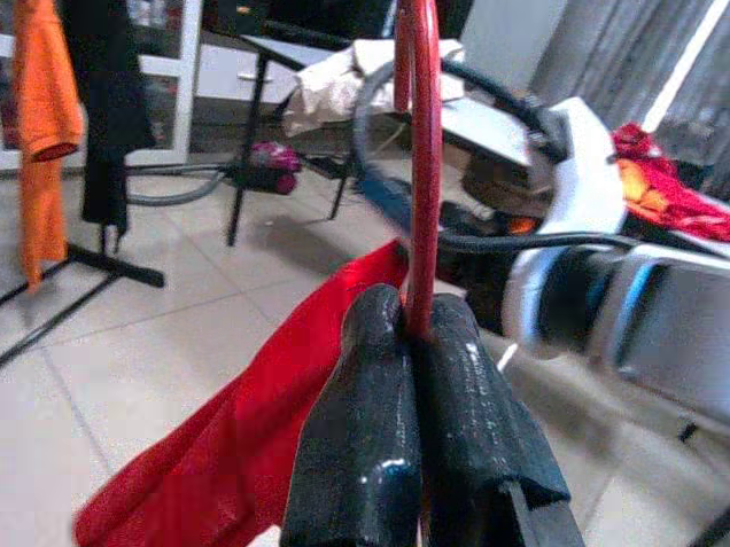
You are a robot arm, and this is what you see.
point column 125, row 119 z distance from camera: 957mm
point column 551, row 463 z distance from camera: 60mm
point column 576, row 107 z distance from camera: 213mm
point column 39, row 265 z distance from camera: 1014mm
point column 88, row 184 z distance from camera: 1047mm
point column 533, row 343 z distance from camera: 210mm
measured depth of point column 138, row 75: 933mm
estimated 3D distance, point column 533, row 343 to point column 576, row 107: 111mm
